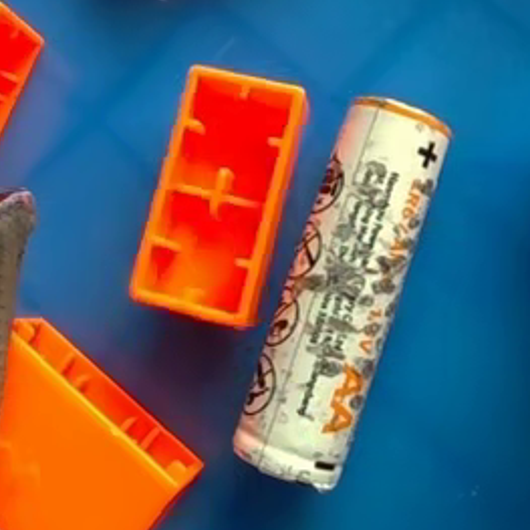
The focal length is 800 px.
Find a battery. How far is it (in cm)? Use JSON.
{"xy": [347, 287], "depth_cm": 9.4}
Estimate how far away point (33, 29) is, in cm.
12.4
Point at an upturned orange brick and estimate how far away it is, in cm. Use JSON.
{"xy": [218, 196], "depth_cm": 10.5}
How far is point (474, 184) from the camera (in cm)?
10.9
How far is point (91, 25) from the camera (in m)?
0.123
